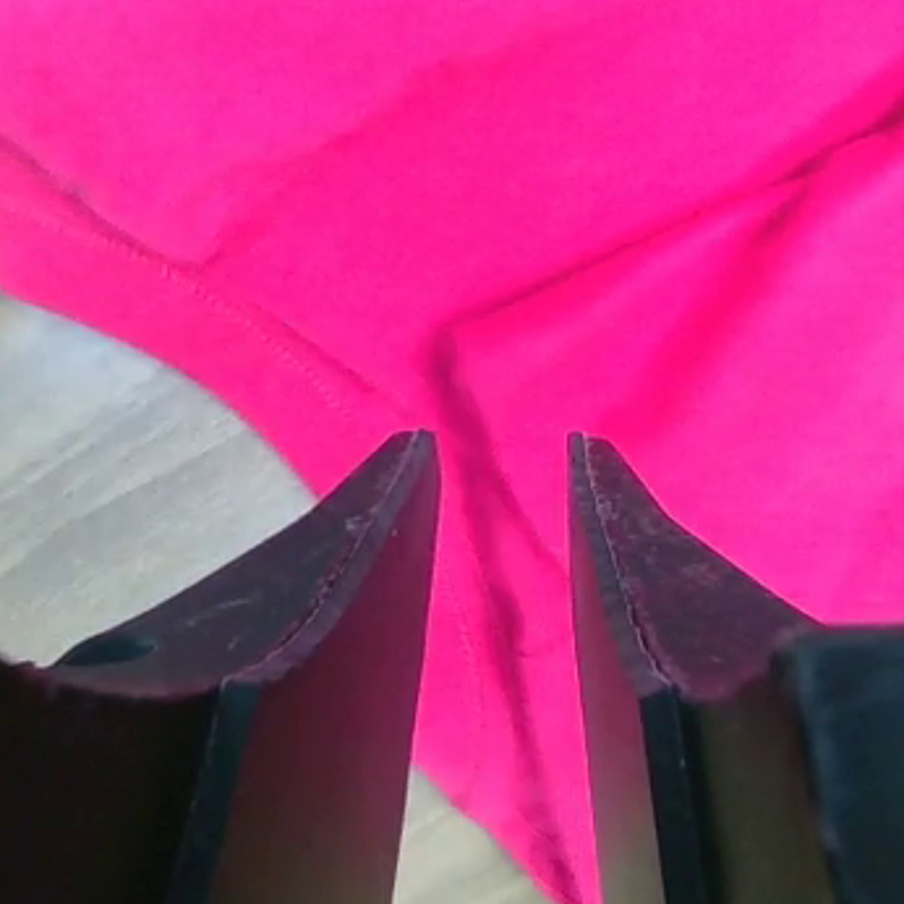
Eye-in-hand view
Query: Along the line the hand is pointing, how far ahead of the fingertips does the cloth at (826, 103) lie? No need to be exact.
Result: about 107 millimetres
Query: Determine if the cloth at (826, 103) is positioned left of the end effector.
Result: no
